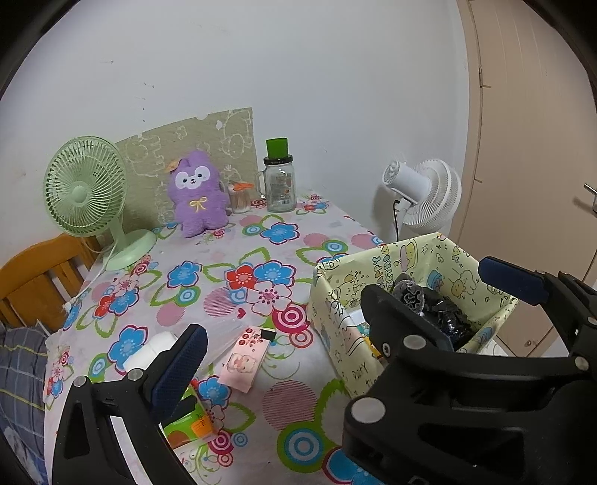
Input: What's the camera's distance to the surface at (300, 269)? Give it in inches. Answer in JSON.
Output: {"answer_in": 15.5}
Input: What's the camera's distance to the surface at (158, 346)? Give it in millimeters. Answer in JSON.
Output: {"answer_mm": 237}
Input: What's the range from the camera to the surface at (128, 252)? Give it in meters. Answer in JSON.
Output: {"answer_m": 0.444}
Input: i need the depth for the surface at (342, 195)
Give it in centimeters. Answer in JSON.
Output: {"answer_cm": 80.4}
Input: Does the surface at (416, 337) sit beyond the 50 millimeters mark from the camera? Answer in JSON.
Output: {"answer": true}
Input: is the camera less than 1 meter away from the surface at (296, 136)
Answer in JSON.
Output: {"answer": true}
